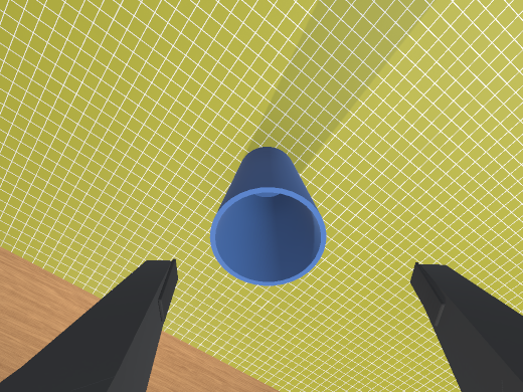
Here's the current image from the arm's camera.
In this camera frame, the fingers aim at the point at 370,65 once they move up.
Laterally, the point at 370,65 lies away from the gripper tips by 0.07 metres to the right.
To be in line with the point at 306,164, the fingertips should slide 0.03 metres to the right.
The gap from the gripper tips to the cup near 268,222 is around 0.17 metres.
